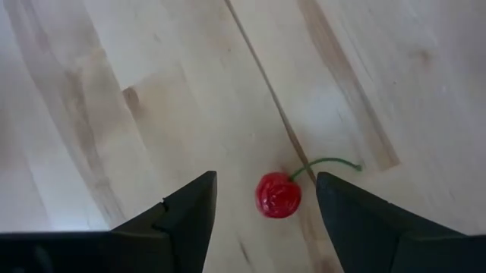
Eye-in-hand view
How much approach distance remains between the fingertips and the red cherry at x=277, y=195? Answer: about 0.028 metres
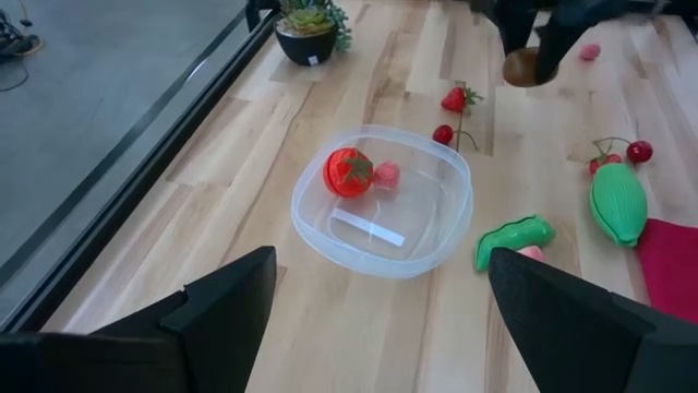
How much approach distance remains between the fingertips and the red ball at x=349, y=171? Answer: about 0.263 metres
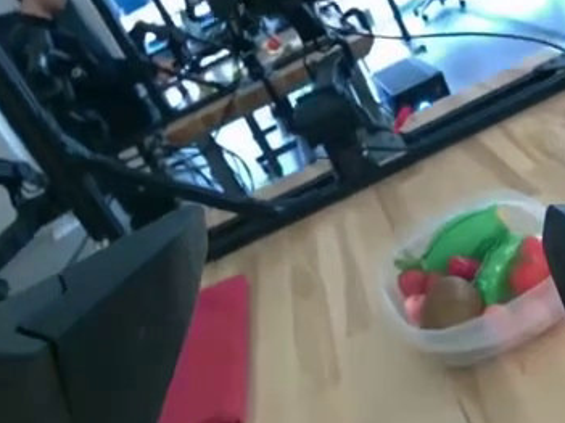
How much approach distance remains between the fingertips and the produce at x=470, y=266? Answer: about 0.297 metres
